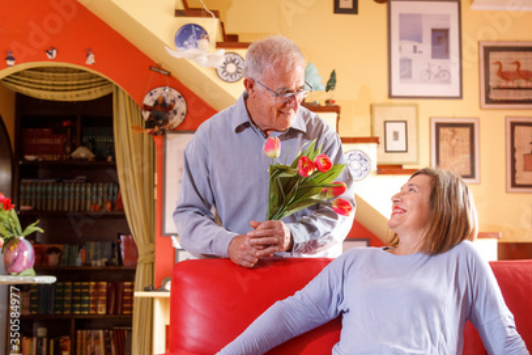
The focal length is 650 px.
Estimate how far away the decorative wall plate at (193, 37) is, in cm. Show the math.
Edge pixels: (174, 36), (208, 36)
True size: about 24.9 cm
Size in pixels = 208 - 174 = 34 px
Depth = focal length * true size / size in pixels = 650 * 24.9 / 34 = 476.0 cm
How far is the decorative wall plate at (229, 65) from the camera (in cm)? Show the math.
Edge pixels: (229, 52), (229, 83)
True size: about 22.7 cm
Size in pixels = 83 - 52 = 31 px
Depth = focal length * true size / size in pixels = 650 * 22.7 / 31 = 476.0 cm
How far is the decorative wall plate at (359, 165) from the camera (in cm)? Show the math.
Edge pixels: (351, 149), (364, 178)
True size: about 24.1 cm
Size in pixels = sqrt((364 - 351)^2 + (178 - 149)^2) = 32 px
Depth = focal length * true size / size in pixels = 650 * 24.1 / 32 = 489.5 cm
